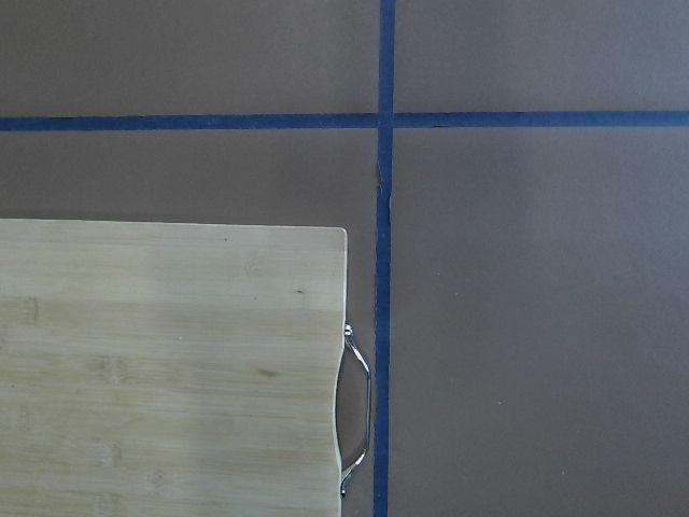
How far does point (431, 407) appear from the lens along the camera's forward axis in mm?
342

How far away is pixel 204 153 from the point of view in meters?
0.352

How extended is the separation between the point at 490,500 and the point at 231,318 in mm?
215

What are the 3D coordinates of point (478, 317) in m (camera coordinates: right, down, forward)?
(0.090, 0.041, 0.339)

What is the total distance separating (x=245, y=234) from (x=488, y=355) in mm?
185

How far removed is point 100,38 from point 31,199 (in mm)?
127

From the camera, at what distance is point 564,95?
0.334 metres

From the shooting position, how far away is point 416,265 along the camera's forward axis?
342 mm

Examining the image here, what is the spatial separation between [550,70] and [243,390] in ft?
0.984

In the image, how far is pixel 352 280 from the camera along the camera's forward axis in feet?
1.131

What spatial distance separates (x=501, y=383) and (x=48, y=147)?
0.362 meters

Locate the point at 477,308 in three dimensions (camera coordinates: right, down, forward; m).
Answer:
(0.090, 0.035, 0.339)

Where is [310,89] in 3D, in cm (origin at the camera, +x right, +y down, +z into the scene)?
(-2.5, -11.6, 34.7)

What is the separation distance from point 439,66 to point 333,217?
126 mm

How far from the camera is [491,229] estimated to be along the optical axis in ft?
1.110

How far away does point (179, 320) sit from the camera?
1.119 ft

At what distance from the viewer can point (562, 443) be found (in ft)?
1.101

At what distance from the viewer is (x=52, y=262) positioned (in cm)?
34.7
